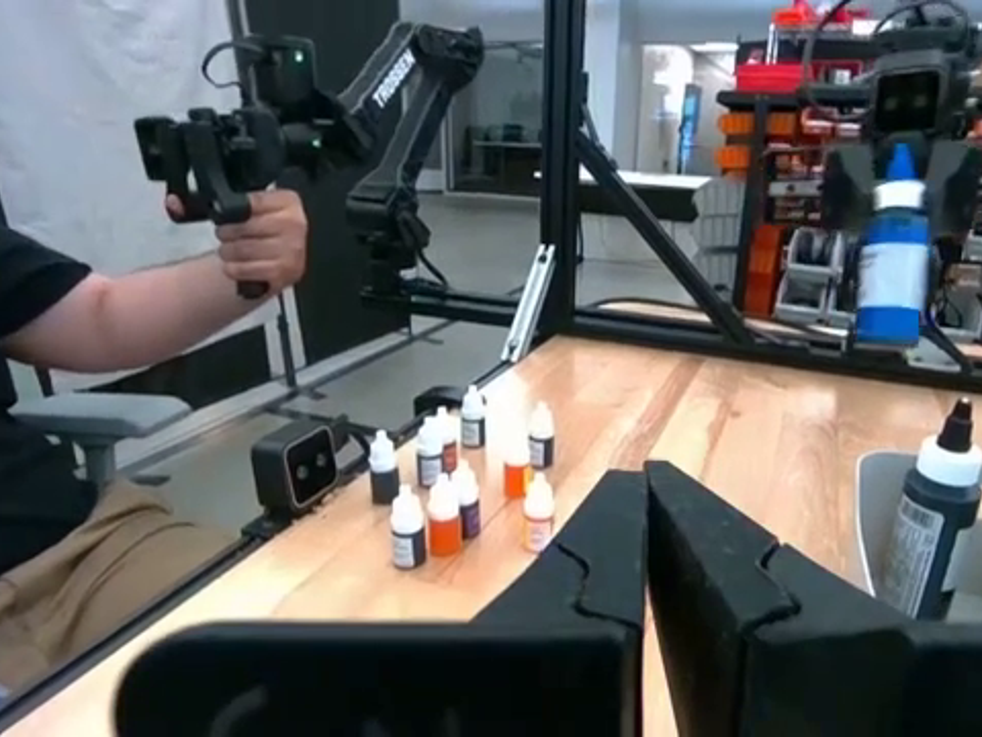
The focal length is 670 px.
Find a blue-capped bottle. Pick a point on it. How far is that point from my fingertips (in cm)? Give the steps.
Where the fingertips would meet: at (641, 484), depth ≈ 10.9 cm
Blue-capped bottle: at (890, 269), depth ≈ 37.8 cm
Forward = object depth - fingertip depth = 37.8 - 10.9 = 26.9 cm
Right of the fingertips ≈ 16.9 cm
Down from the fingertips ≈ -7.7 cm
Straight-line distance = sqrt(forward^2 + right^2 + down^2) = sqrt(26.9^2 + 16.9^2 + (-7.7)^2) = 32.7 cm
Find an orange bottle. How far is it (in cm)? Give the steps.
Location: (444, 508)
Opposite edges: (444, 478), (444, 555)
Apparent size = 555 - 478 = 77 px
True size ≈ 4.6 cm
Depth = focal length * true size / apparent size = 670 * 4.6 / 77 = 40.0 cm
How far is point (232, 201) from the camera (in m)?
0.472
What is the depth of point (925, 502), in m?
0.325
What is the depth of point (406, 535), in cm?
37.2
